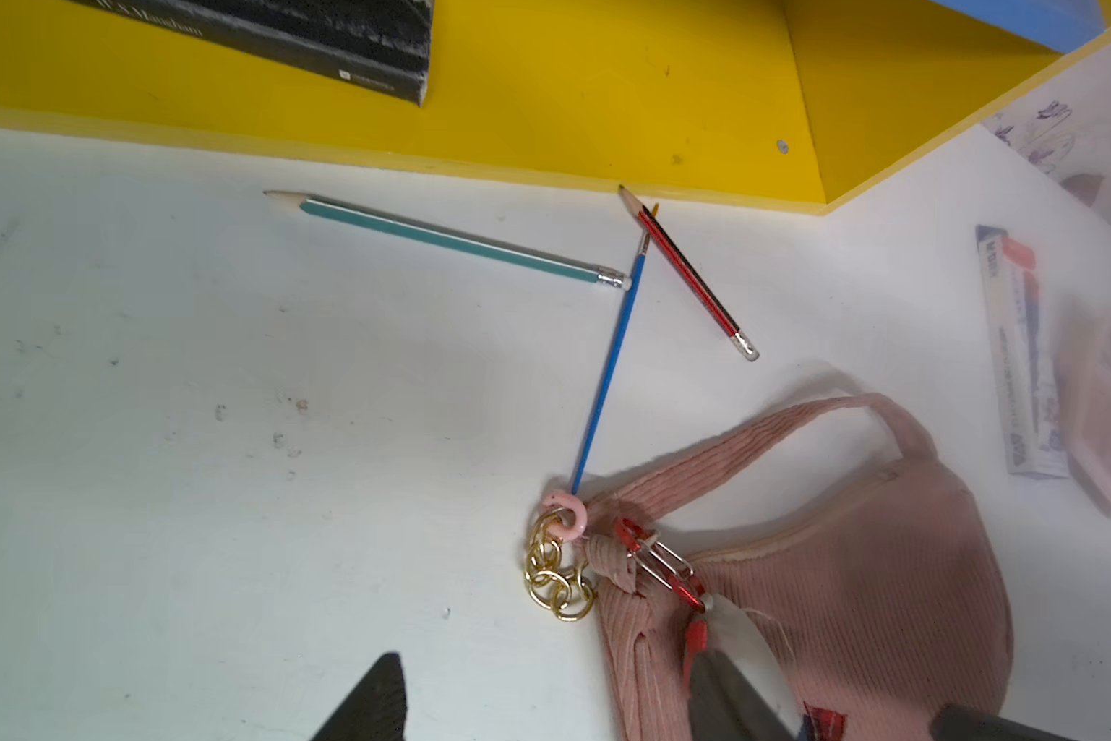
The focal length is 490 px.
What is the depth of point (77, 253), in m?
0.175
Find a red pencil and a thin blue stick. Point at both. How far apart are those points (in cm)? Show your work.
Red pencil: at (642, 215), depth ≈ 26.3 cm
Thin blue stick: at (628, 302), depth ≈ 25.7 cm
Offset across the image ≈ 4.6 cm
Depth offset = 26.3 − 25.7 = 0.6 cm
Straight-line distance = √(offset across the image² + depth offset²) = √(4.6² + 0.6²) = 4.6 cm
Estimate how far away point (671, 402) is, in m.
0.258
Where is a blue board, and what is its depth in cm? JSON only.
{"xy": [1042, 3], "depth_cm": 18.7}
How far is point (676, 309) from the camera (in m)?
0.271
